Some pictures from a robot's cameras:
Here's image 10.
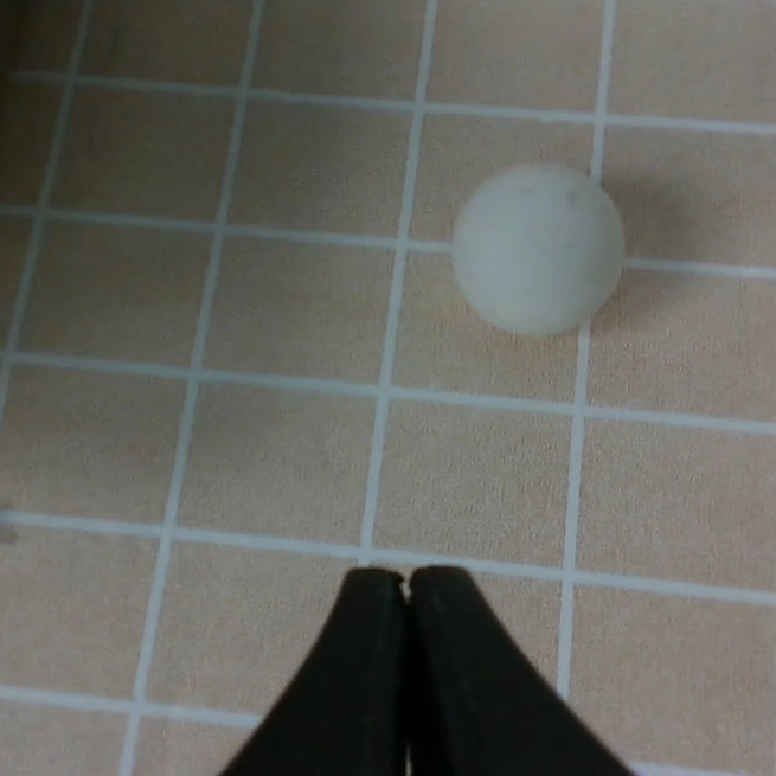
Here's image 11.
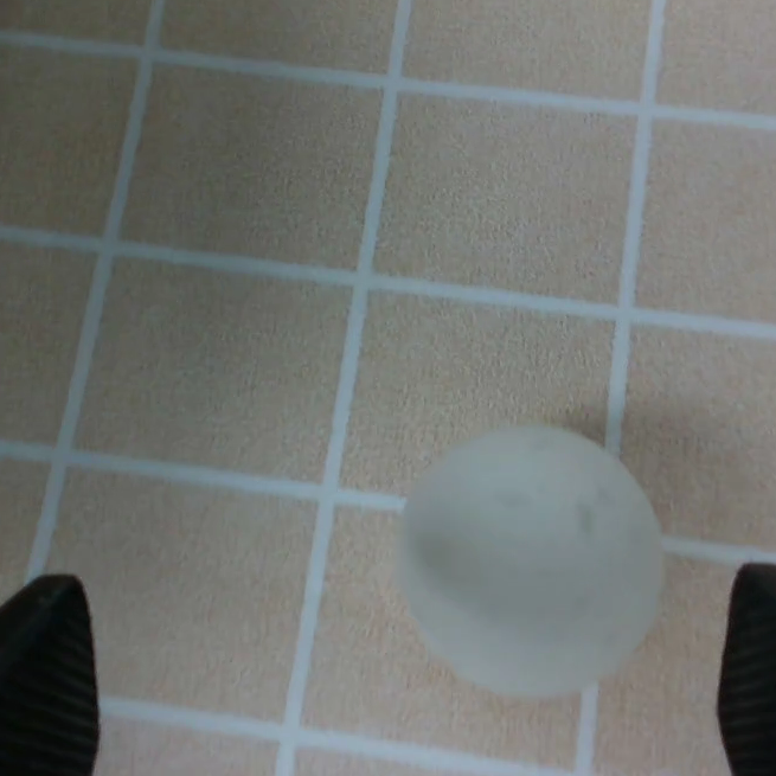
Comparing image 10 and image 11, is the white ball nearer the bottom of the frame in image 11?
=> yes
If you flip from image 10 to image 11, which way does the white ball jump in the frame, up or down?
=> down
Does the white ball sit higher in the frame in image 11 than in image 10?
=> no
